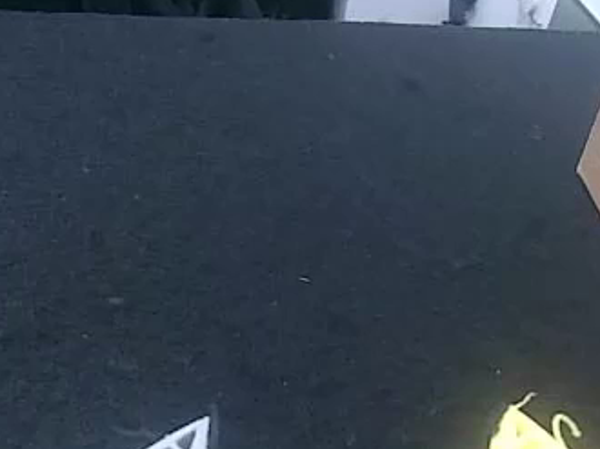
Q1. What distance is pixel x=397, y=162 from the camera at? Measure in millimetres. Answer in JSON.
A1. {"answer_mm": 363}

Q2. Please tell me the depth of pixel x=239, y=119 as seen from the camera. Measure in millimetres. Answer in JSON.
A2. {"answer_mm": 375}

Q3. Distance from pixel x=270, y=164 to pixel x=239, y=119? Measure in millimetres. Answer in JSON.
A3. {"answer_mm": 36}

